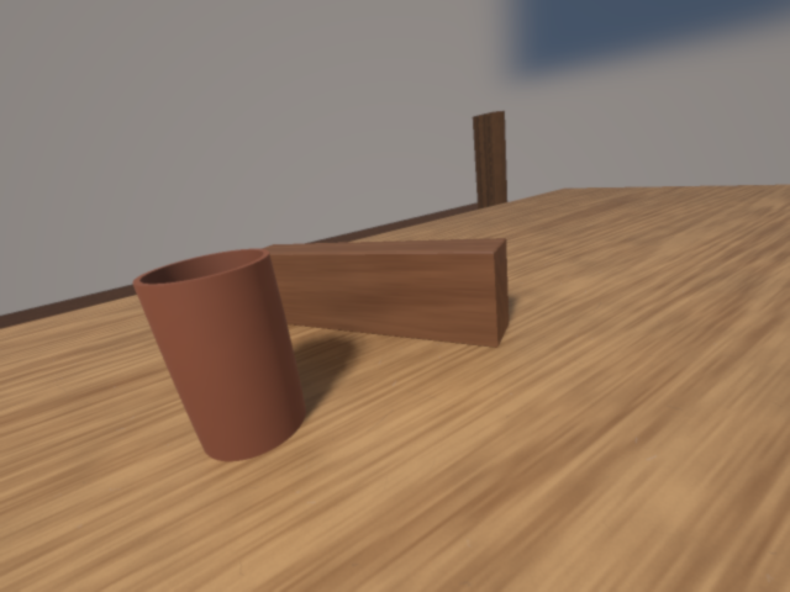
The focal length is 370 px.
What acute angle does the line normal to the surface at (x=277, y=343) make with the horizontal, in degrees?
1°
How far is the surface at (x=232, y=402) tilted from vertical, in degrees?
2°
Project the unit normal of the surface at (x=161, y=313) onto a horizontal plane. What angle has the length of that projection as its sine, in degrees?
90°
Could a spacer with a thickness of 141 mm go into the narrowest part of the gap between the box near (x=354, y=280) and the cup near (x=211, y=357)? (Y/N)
N
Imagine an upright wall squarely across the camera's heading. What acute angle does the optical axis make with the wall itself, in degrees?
70°
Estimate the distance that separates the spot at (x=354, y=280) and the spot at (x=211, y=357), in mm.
123 mm
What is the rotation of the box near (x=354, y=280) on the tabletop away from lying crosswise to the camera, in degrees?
27°
